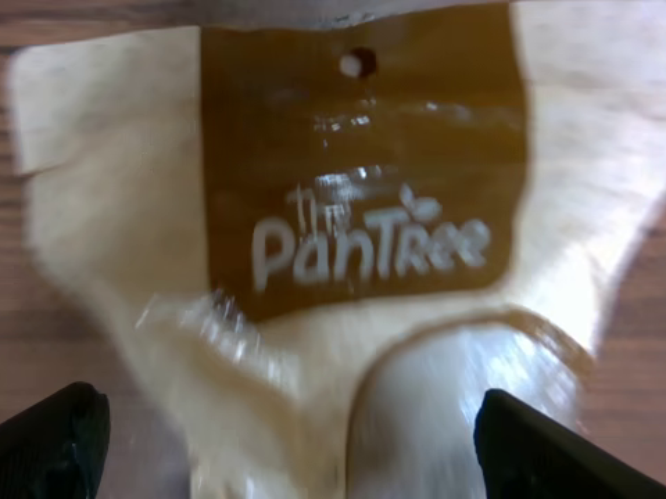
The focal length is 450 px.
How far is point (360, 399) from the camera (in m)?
0.126
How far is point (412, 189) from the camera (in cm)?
11.6
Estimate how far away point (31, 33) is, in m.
0.102
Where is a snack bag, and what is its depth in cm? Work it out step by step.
Position in the image: (347, 203)
Opposite edges: (36, 259), (635, 246)
Span in pixels = sqrt((635 - 36)^2 + (259 - 246)^2) = 599 px
True span ≈ 16.4 cm
Depth = focal length * true span / span in pixels = 450 * 16.4 / 599 = 12.3 cm
